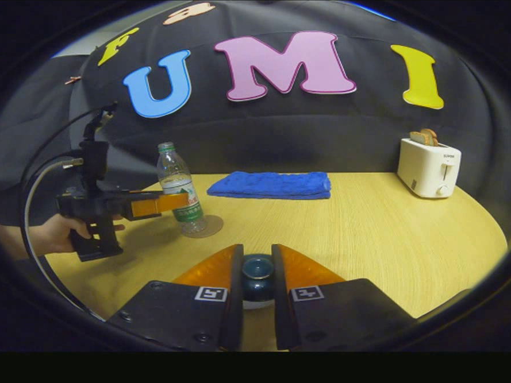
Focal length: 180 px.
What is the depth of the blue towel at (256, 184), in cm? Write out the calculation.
True span ≈ 35.3 cm
Endpoints: (213, 184), (330, 186)
Span in the image = sqrt((330 - 213)^2 + (186 - 184)^2) = 117 px
Distance = focal length * true span / span in the image = 180 * 35.3 / 117 = 54.3 cm
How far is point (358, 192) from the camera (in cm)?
46.1
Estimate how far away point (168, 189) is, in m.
0.314
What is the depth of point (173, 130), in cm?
63.2
